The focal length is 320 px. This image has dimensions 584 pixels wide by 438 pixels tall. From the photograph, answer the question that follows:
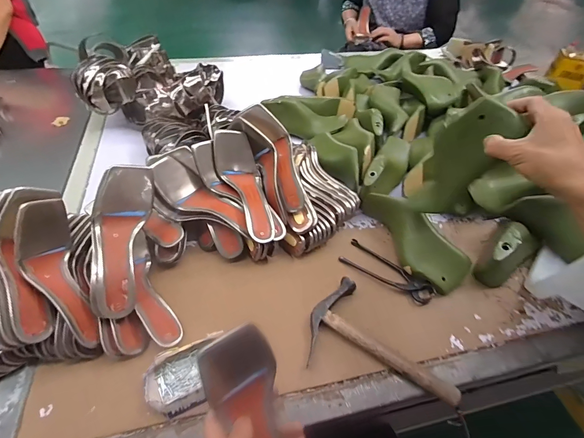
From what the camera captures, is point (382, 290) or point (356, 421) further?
point (356, 421)

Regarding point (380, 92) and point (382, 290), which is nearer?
point (382, 290)

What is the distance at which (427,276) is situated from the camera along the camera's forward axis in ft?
1.823

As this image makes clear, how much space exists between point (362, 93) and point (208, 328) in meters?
0.789

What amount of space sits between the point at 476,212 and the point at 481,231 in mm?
41

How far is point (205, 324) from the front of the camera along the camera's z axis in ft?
1.645

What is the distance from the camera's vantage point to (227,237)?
0.588 metres

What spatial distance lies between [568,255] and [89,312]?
791 mm

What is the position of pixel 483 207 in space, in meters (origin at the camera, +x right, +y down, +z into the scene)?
(0.398, -0.024, 0.673)

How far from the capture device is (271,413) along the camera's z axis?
0.343 metres

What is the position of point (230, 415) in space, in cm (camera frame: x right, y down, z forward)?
(-6.4, 20.5, 33.6)

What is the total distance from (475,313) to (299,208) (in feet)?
1.127

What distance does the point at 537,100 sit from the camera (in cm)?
36.1

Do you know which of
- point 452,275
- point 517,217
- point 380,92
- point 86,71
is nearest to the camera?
point 452,275

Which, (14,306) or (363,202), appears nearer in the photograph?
(14,306)

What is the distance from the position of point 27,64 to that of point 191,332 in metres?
1.244

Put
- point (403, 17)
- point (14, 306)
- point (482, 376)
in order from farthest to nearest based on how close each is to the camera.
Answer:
point (403, 17) → point (482, 376) → point (14, 306)

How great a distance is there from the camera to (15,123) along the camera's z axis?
34.31 inches

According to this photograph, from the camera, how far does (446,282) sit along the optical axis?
1.799 ft

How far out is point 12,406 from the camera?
42.2 centimetres

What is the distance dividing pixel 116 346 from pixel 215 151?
0.351 m

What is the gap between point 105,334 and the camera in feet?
1.495

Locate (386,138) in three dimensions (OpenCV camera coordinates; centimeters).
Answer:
(24.8, -21.3, 85.2)
